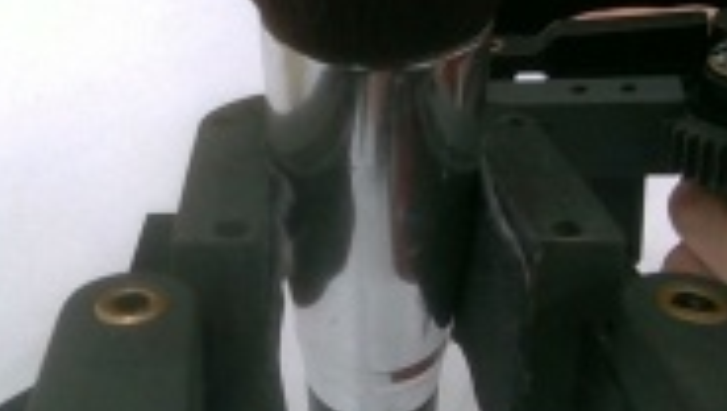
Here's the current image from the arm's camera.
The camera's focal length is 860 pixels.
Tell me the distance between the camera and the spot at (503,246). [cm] 8.3
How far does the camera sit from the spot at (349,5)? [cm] 7.3
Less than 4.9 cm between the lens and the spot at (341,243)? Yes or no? no
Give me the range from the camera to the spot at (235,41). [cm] 44.2
